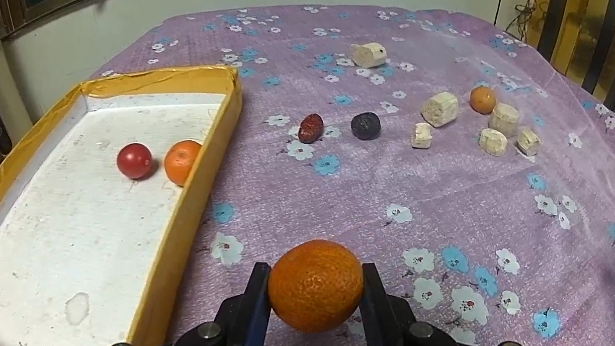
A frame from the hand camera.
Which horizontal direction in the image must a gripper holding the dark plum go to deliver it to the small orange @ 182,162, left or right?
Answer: Left
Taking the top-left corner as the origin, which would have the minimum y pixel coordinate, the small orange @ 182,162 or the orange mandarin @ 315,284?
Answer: The small orange
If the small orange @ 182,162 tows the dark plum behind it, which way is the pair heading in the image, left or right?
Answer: Left
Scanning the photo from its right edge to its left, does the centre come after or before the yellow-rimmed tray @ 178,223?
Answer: Before
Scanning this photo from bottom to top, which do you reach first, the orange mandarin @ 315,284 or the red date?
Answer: The orange mandarin
